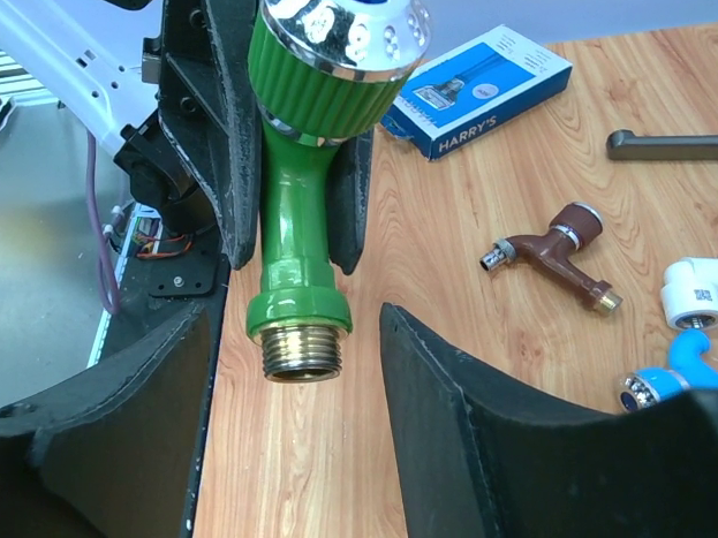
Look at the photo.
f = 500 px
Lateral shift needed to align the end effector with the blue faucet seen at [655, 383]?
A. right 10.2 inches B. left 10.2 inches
A
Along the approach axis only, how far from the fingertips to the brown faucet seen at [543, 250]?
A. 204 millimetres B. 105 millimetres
A
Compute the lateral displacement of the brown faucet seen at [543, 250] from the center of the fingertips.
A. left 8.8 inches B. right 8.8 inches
B
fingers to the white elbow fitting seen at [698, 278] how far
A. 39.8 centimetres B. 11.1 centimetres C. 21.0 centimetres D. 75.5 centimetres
A
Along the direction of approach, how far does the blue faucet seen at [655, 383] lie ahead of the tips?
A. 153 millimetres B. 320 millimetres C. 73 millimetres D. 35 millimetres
C
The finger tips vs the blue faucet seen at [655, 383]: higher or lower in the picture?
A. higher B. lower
A
